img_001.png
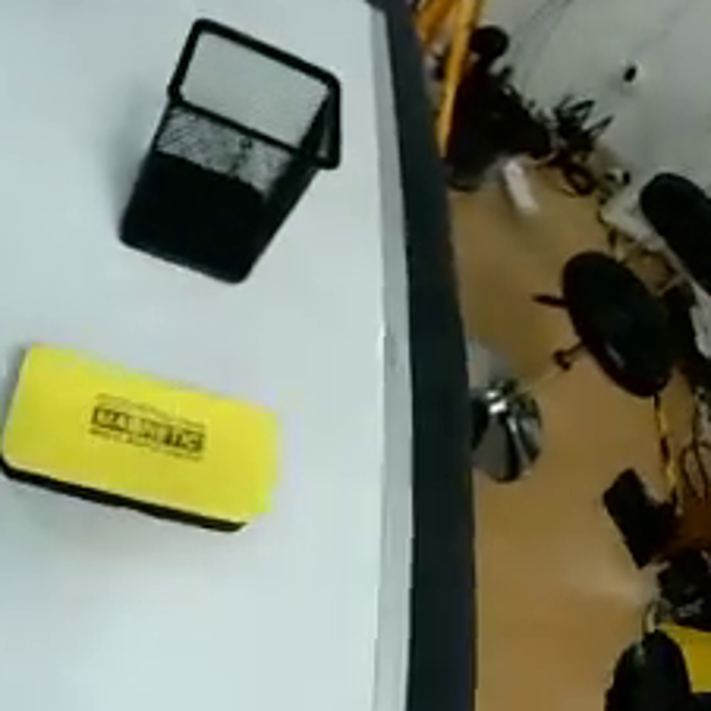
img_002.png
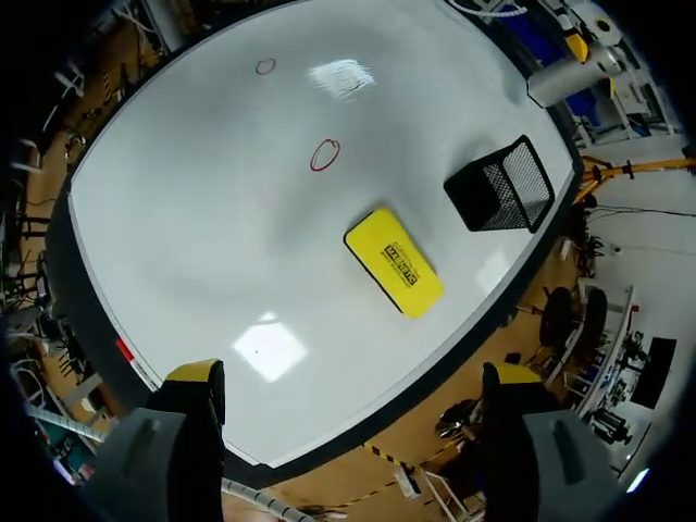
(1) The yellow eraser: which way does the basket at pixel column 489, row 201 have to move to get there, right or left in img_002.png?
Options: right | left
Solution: left
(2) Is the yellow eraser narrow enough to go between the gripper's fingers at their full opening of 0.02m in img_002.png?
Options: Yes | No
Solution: No
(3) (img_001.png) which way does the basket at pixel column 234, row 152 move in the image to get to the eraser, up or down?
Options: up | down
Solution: down
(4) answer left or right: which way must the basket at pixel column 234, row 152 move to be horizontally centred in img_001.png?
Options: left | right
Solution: right
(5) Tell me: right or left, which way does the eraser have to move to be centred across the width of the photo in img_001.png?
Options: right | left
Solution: right
